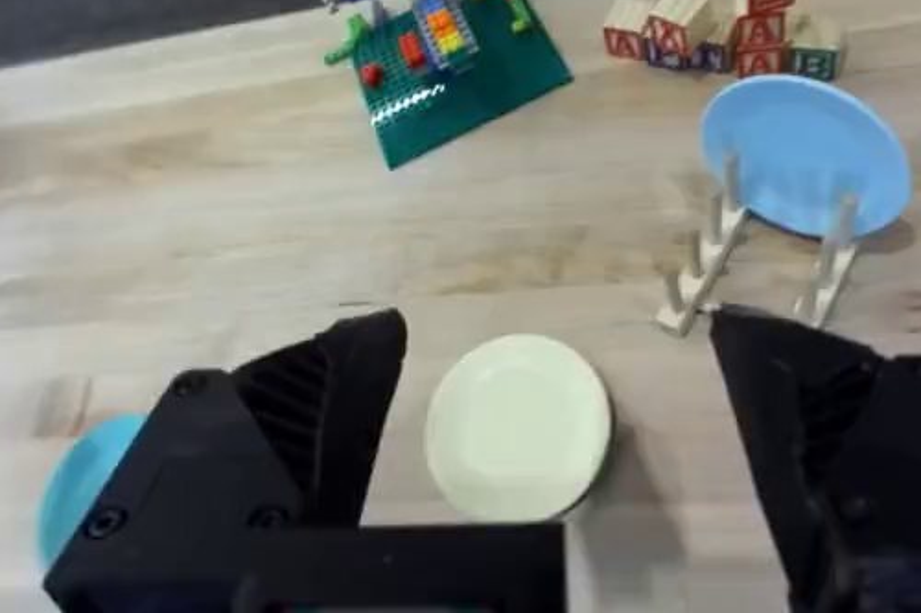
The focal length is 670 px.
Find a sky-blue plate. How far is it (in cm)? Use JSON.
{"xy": [816, 146], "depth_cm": 35.0}
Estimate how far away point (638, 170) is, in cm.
46.8
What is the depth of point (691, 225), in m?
0.439
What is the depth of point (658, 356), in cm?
40.6
